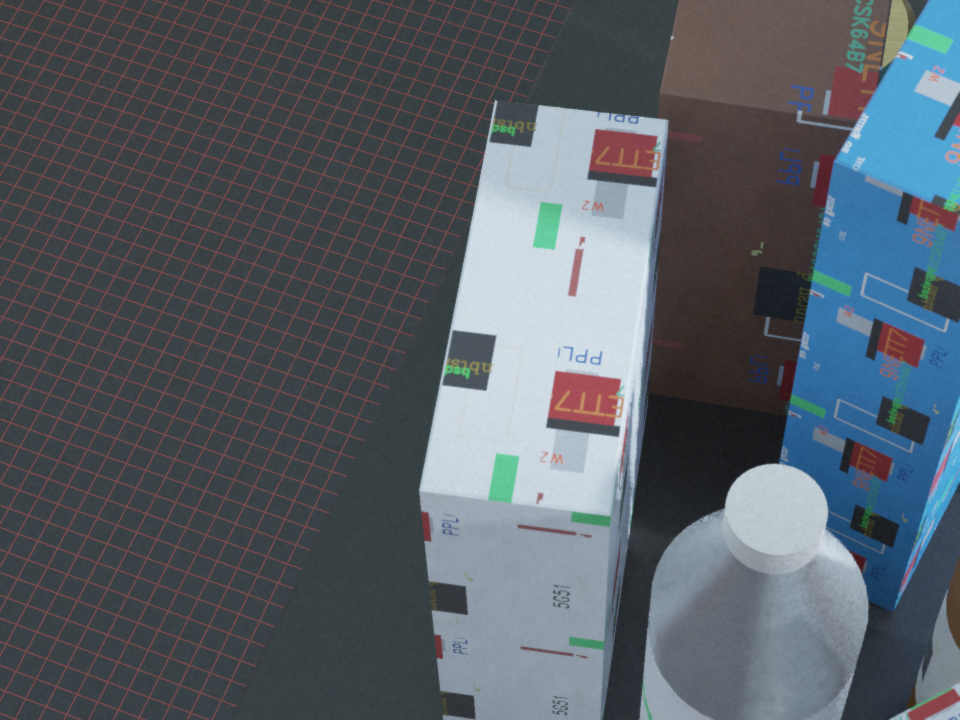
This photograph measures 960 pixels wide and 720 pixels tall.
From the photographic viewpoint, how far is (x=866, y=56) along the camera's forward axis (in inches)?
30.93

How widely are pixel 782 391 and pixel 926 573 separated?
0.091 meters

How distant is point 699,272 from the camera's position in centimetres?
87.0

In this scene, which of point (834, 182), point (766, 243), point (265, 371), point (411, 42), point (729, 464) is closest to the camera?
point (834, 182)

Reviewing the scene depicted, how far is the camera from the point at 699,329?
2.967ft

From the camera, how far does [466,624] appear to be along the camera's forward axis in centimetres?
79.6

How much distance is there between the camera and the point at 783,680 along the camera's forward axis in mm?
721

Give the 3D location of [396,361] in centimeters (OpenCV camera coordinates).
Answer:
(-6.8, 0.1, 190.2)

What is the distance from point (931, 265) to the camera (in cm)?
70.6

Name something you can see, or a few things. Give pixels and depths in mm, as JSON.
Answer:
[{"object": "bottle", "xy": [755, 609], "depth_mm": 706}]

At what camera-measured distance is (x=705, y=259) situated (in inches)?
33.92

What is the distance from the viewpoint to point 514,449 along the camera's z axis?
719mm

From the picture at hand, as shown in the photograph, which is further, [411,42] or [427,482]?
[411,42]

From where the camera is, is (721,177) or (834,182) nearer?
(834,182)

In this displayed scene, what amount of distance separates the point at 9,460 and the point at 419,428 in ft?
3.219

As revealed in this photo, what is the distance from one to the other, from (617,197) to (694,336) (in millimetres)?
155

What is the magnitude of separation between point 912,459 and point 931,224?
13.7cm

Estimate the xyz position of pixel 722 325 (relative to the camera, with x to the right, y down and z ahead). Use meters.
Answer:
(0.094, -0.013, 0.899)
